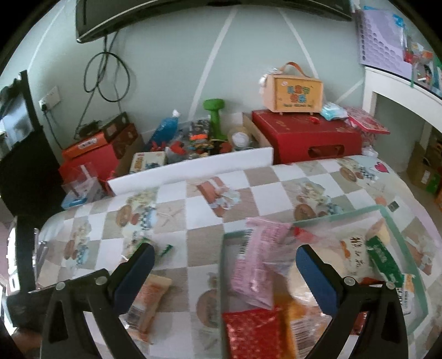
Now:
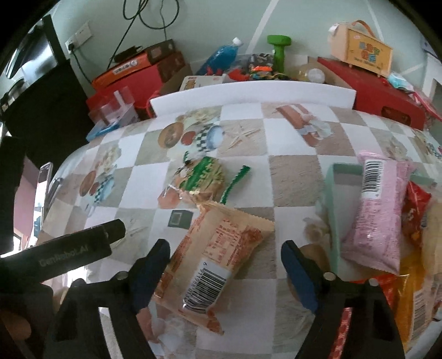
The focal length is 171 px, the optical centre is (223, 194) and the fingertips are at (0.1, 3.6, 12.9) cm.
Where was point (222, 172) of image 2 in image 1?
[155, 247]
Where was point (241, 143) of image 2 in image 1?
[169, 222]
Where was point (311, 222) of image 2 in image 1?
[213, 275]
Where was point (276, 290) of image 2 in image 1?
[190, 318]
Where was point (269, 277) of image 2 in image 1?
[184, 311]
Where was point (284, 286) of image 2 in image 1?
[195, 316]
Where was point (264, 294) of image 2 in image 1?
[183, 321]
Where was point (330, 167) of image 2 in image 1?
[220, 237]
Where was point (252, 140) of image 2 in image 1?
[176, 219]
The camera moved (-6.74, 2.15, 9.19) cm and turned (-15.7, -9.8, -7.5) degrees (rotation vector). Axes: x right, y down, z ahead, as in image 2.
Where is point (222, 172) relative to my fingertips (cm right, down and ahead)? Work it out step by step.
Match in image 1: (155, 247)
Lens distortion: too large to triangulate
Depth by eye ≈ 16.4 cm
Right of the camera = (x − centre x) × depth ÷ focal length = (222 − 223) × 16.4 ÷ 171 = -0.1 cm
Down from the camera = (y − centre y) × depth ÷ focal length = (172 − 194) × 16.4 ÷ 171 = -2.1 cm
Offset = (right, down, depth) − fingertips = (-0.1, -2.1, 16.4) − (0.1, 3.6, 12.9) = (-0.2, -5.7, 3.5) cm
Between the fingers? no
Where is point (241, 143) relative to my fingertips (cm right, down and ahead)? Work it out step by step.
Match in image 1: (169, 222)
Lens distortion: too large to triangulate
Depth by eye ≈ 20.2 cm
Right of the camera ≈ 2.2 cm
Down from the camera ≈ -6.4 cm
Offset = (right, down, depth) − fingertips = (2.2, -6.4, 20.2) − (0.1, 3.6, 12.9) = (2.1, -10.0, 7.3) cm
Between the fingers? no
